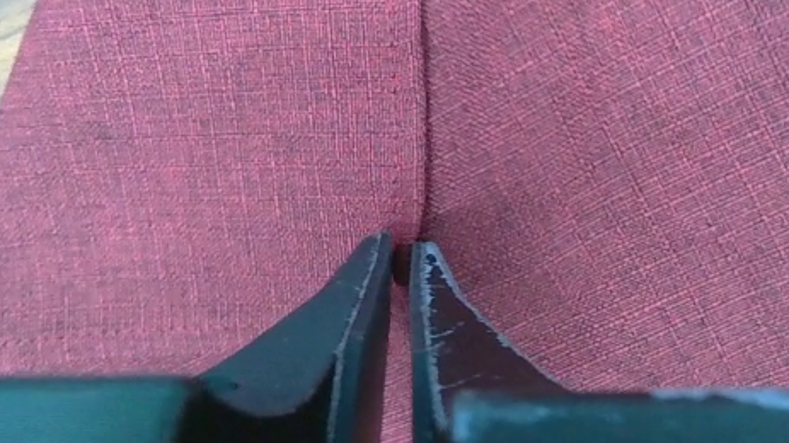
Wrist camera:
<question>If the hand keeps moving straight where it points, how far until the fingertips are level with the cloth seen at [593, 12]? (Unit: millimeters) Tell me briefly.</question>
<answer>29 millimeters or so.</answer>
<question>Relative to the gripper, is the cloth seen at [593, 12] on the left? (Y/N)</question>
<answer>N.</answer>
